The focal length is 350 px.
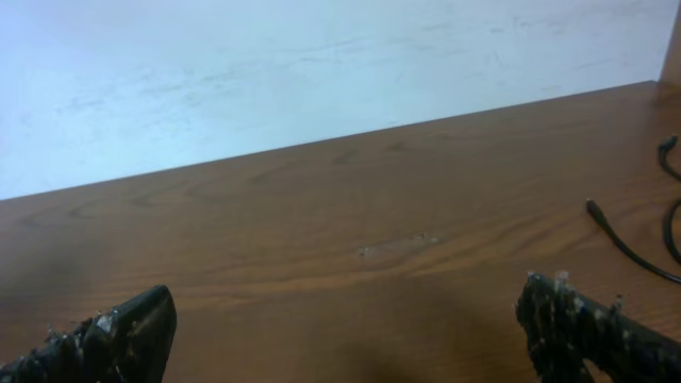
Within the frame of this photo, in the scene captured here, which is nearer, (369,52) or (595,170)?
(595,170)

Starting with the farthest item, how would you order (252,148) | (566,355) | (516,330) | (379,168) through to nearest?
(252,148)
(379,168)
(516,330)
(566,355)

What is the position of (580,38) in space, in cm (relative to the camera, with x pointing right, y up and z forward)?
(38.5, 24.0, 54.1)

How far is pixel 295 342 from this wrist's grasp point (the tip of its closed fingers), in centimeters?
20.7

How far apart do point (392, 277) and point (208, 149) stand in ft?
1.432

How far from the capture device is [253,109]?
58.1 centimetres

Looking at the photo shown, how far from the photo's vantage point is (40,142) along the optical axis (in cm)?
60.0

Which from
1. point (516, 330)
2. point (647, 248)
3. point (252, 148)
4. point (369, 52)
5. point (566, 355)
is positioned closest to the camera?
point (566, 355)

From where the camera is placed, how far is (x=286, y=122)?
59.4 centimetres

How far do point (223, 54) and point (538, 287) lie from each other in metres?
0.557

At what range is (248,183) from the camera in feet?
1.728

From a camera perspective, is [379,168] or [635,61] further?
[635,61]

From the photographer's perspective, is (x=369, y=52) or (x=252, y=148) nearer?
(x=369, y=52)

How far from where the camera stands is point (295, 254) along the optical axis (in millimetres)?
369

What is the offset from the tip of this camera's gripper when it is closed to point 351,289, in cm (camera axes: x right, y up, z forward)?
(1.3, -5.6, 22.0)

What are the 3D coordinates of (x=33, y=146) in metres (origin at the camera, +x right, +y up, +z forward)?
(-0.537, 0.077, 0.604)

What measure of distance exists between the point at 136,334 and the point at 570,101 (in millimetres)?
682

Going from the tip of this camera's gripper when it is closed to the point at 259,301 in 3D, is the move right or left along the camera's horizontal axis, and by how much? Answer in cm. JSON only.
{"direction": "left", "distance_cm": 7.3}

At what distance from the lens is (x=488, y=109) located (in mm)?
595

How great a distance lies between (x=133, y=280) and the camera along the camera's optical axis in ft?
1.249

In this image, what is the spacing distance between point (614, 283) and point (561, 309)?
262 mm

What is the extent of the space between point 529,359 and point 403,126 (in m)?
0.434

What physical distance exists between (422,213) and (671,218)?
22.6cm

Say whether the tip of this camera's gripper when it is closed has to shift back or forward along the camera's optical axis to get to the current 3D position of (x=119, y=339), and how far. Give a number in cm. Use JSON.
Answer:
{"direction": "back", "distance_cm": 2.2}

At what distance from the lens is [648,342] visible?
0.061 metres

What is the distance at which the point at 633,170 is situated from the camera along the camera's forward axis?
1.270 ft

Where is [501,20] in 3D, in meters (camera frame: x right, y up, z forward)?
(0.252, 0.259, 0.524)
